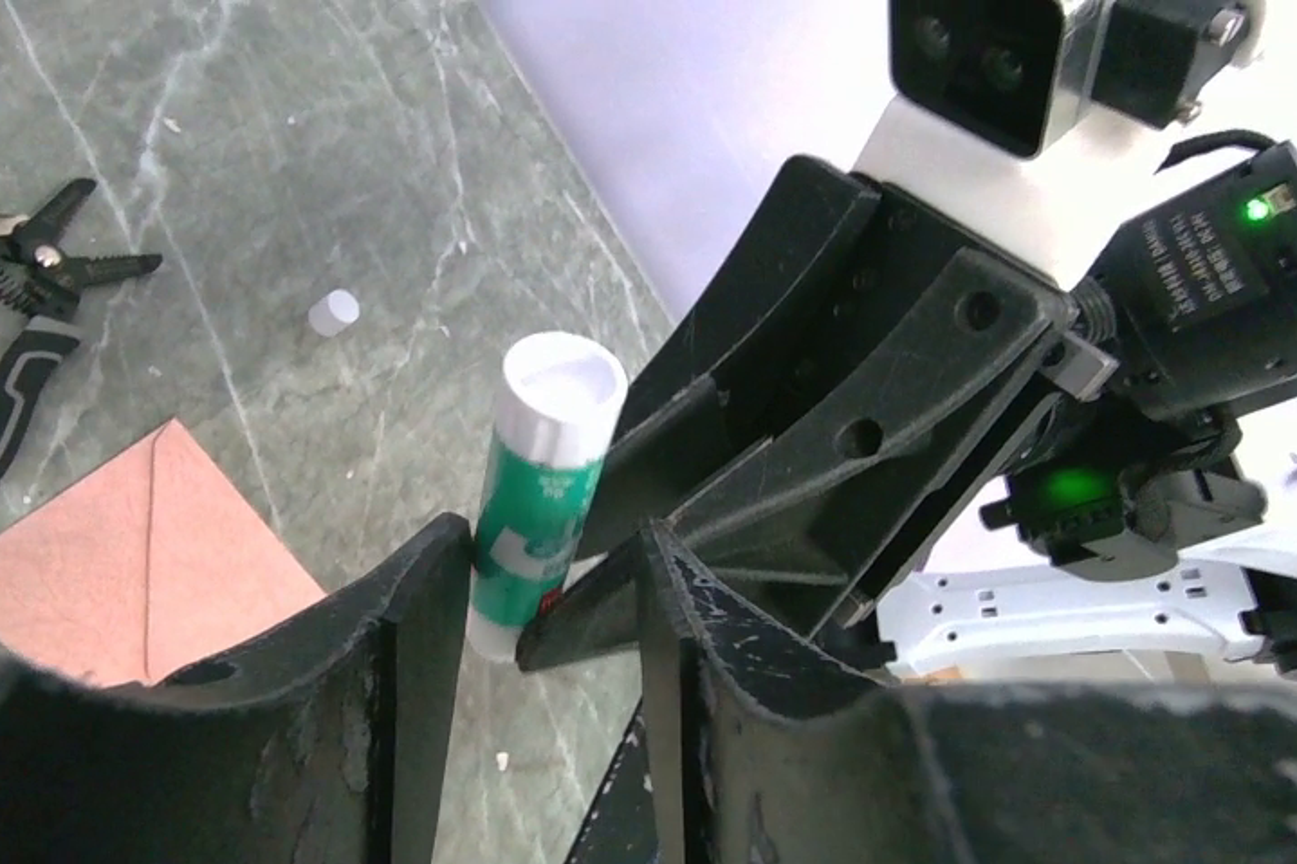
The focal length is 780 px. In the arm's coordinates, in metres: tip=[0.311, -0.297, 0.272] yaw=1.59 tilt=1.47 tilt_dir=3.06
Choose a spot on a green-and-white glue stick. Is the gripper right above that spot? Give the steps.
Green-and-white glue stick: pixel (561, 392)
Where the gripper would land: (552, 529)
Offset right in the picture ≈ -0.027 m
Offset up in the picture ≈ 0.004 m
Picture right, in the arm's axes = (cos(yaw), sin(yaw)) = (cos(1.59), sin(1.59)) = (-0.019, 1.000)
Picture up, in the arm's axes = (-sin(yaw), cos(yaw)) = (-1.000, -0.019)
Move = offset right * picture right + offset up * picture up = -0.027 * (-0.019, 1.000) + 0.004 * (-1.000, -0.019) = (-0.003, -0.027) m
Target = tip + move = (0.311, -0.297) + (-0.003, -0.027) = (0.308, -0.324) m
Length of the move = sqrt((-0.003)^2 + (-0.027)^2) = 0.027 m
Lined up (within 0.02 m)? 0.027 >= 0.02, so no
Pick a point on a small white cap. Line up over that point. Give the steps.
Small white cap: pixel (334, 314)
Where the gripper would land: (552, 529)
Offset right in the picture ≈ 0.047 m (measured parallel to the ground, though from here the point appears left of the landing spot)
Offset up in the picture ≈ 0.210 m
Picture right, in the arm's axes = (cos(yaw), sin(yaw)) = (cos(1.59), sin(1.59)) = (-0.019, 1.000)
Picture up, in the arm's axes = (-sin(yaw), cos(yaw)) = (-1.000, -0.019)
Move = offset right * picture right + offset up * picture up = 0.047 * (-0.019, 1.000) + 0.210 * (-1.000, -0.019) = (-0.211, 0.043) m
Target = tip + move = (0.311, -0.297) + (-0.211, 0.043) = (0.100, -0.254) m
Length of the move = sqrt((-0.211)^2 + 0.043^2) = 0.215 m
Lined up to begin with (within 0.02 m)? 0.215 >= 0.02, so no
